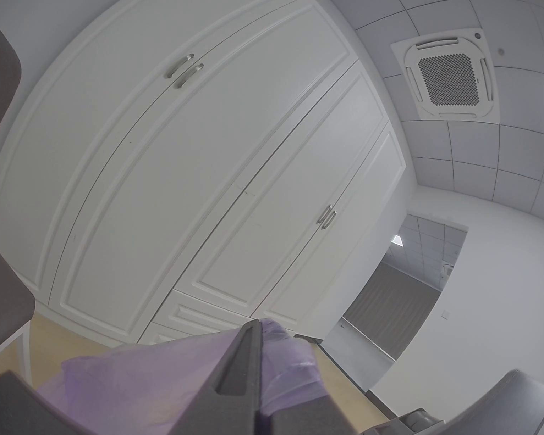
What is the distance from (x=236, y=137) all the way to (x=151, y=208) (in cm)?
35.1

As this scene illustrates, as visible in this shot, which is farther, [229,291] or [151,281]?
[229,291]

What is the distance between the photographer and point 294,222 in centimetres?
77.2

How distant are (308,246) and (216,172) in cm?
52.9

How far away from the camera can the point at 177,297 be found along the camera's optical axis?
1.959 feet

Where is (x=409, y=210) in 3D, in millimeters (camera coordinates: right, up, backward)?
(2134, 134, -2478)

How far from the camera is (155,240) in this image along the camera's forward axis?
52.3cm

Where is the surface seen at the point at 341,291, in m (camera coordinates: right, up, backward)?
(0.901, -0.936, -2.157)

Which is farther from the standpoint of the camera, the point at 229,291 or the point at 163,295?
the point at 229,291

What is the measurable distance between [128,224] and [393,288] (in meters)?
6.088

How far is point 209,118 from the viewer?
1.691 ft

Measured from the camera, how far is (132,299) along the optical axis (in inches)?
20.36

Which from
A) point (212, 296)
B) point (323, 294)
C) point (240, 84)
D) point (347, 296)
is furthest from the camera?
point (347, 296)

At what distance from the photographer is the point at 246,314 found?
0.779 metres

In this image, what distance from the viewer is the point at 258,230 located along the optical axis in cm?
69.8

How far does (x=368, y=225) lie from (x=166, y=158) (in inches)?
42.73

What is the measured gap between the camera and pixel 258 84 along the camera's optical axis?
1.818 ft

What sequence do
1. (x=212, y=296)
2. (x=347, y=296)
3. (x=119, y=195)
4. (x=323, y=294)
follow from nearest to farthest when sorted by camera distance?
(x=119, y=195) → (x=212, y=296) → (x=323, y=294) → (x=347, y=296)

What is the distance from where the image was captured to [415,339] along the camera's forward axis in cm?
152.4

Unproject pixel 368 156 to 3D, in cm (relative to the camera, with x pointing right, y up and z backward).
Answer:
(51.5, 33.1, -89.9)

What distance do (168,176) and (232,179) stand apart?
0.206m

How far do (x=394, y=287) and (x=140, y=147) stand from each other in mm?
6185

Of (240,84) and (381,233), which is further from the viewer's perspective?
(381,233)
